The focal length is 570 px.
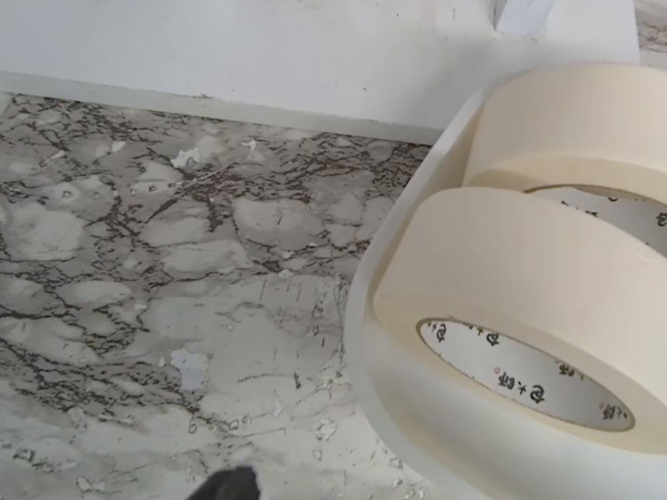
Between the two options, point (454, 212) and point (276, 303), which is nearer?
point (454, 212)

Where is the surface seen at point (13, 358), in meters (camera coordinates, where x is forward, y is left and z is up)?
(0.266, 0.120, -0.037)

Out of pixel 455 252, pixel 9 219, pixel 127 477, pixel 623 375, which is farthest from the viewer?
pixel 9 219

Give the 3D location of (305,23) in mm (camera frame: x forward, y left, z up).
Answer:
(293, 13, 108)

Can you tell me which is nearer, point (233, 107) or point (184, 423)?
point (184, 423)

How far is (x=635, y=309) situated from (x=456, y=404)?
11.4cm

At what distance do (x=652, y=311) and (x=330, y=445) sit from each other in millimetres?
146

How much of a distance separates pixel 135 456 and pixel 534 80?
0.20 meters

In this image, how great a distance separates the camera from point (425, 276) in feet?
0.61

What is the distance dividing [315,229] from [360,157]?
0.136 feet

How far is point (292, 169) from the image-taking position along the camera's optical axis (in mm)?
288

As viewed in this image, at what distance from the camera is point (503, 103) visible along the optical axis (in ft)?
0.67

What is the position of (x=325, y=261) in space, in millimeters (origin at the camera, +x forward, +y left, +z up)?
(275, 1, -4)

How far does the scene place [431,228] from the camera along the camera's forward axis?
0.19m

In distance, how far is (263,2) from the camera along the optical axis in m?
0.30

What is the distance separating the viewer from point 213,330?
268 millimetres

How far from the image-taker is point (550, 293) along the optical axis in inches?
6.31

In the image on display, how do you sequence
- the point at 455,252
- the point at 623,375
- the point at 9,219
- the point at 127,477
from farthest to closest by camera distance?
the point at 9,219 > the point at 127,477 > the point at 455,252 > the point at 623,375

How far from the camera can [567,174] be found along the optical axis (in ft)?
0.60

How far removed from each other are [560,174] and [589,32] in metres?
0.15

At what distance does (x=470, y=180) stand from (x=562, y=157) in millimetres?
40

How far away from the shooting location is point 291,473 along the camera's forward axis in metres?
0.25
